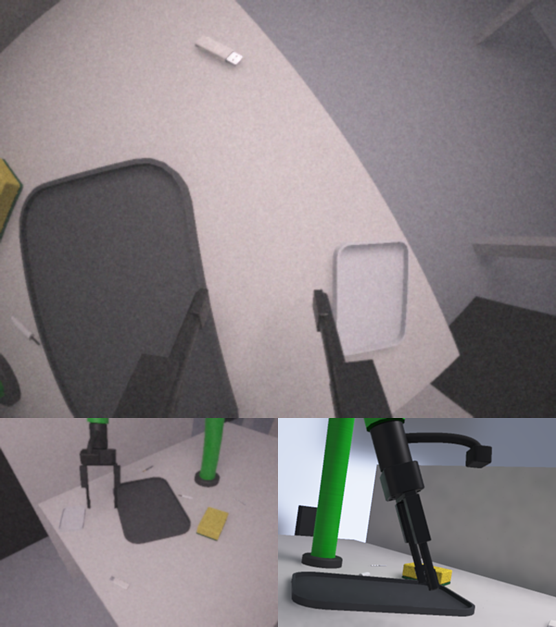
The tray located at <372, 294> is at a depth of 22.8 cm.
The actual distance between the tray located at <372, 294> and the plug located at <218, 50> is close to 27.4 cm.
The plug located at <218, 50> sits 22.5 cm from the camera.
